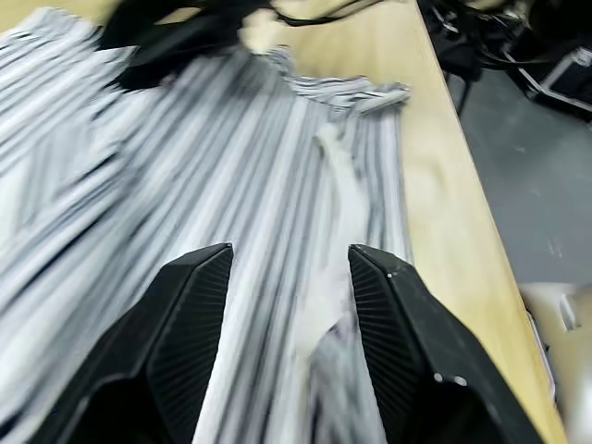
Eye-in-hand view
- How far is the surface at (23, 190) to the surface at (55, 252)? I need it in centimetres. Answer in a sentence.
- The estimated distance from the surface at (55, 252) to the surface at (23, 190) is 4.8 centimetres.
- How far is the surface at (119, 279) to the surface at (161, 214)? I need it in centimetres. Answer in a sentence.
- The estimated distance from the surface at (161, 214) to the surface at (119, 279) is 4.4 centimetres.
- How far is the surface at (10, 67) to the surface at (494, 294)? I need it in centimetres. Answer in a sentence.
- The estimated distance from the surface at (494, 294) to the surface at (10, 67) is 39.0 centimetres.
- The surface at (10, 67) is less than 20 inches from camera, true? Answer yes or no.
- yes
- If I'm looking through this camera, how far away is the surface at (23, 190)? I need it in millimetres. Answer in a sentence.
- The surface at (23, 190) is at a depth of 150 millimetres.
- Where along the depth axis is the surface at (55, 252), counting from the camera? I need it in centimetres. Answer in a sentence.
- The surface at (55, 252) appears at a camera distance of 13.5 centimetres.
